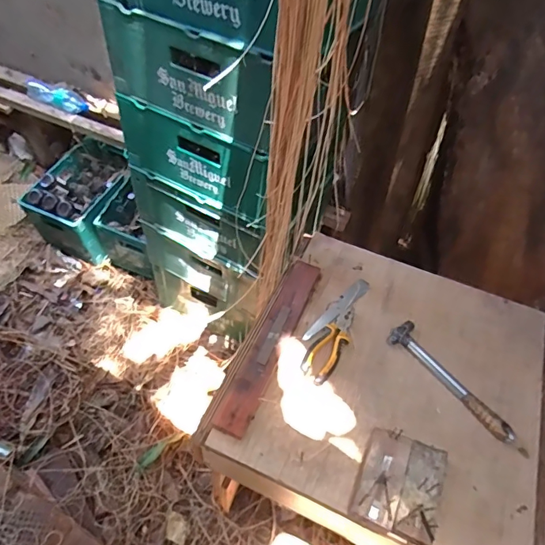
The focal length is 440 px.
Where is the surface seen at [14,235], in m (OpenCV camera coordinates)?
(-1.050, -0.149, 1.786)

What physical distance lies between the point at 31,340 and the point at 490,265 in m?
1.456

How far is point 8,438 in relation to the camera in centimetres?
129.4

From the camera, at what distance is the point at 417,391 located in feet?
2.322

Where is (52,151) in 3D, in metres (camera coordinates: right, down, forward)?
(-1.012, -0.559, 2.019)

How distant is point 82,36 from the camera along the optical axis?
148.6 cm

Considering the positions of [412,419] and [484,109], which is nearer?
[412,419]

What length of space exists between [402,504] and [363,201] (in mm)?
886

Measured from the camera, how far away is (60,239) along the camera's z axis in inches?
68.33

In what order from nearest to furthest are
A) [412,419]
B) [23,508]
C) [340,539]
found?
[412,419]
[23,508]
[340,539]

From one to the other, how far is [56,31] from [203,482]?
1577mm

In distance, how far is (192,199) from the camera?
1109 millimetres

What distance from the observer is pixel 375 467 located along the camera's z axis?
606 mm

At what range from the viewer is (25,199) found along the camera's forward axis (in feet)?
5.180

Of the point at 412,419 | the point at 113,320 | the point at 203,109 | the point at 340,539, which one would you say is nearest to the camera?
the point at 412,419

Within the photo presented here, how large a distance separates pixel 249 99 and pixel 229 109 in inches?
2.11

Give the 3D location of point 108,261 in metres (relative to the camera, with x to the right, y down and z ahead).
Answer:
(-0.632, -0.041, 1.689)

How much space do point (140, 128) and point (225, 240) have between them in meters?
0.335

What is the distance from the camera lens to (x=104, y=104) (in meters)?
1.691

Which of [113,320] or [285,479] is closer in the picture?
[285,479]

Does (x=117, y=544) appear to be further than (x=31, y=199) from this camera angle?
No

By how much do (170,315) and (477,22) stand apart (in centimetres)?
122.1

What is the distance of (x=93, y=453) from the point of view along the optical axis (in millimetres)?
1295
